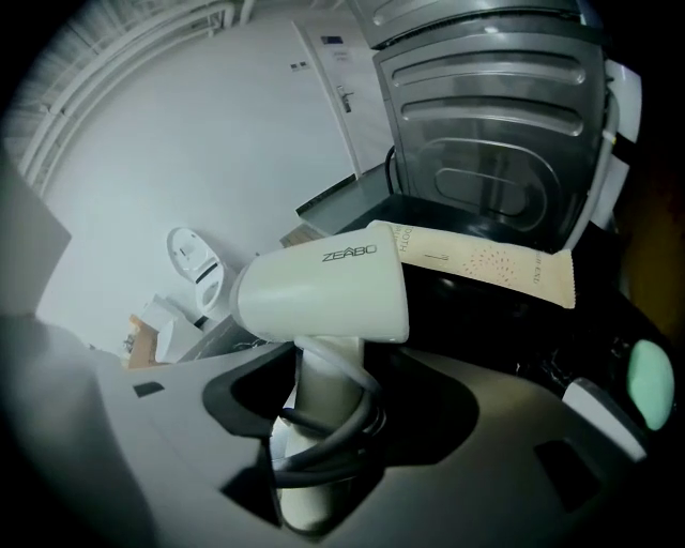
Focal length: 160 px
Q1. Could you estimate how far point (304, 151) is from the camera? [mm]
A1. Roughly 1492 mm.

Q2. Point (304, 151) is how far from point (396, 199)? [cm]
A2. I'd say 176.9 cm.

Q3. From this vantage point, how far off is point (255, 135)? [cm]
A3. Around 117.6 cm.

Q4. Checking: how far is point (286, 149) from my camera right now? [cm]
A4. It's about 139.1 cm away.

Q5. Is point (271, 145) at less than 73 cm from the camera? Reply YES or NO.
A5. NO

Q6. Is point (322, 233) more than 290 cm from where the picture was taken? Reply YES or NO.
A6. NO

